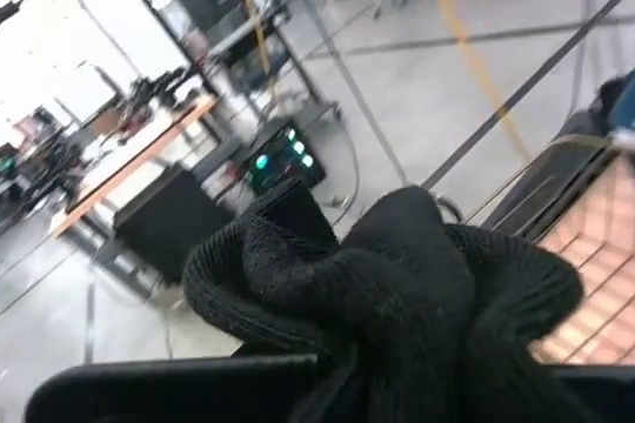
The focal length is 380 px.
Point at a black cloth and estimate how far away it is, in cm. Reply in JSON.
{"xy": [420, 301], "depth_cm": 7.3}
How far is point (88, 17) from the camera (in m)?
3.219
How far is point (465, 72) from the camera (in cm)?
269.6
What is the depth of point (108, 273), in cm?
263.2
